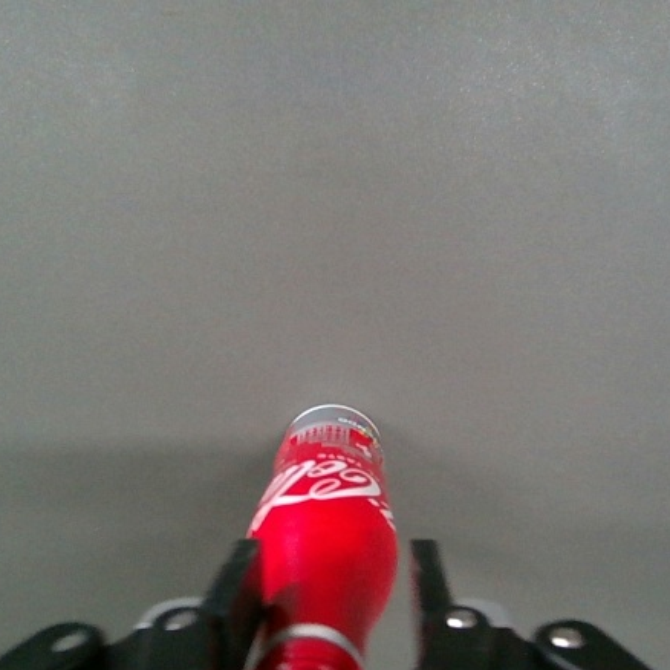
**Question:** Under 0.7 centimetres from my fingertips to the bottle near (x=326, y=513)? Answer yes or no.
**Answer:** No.

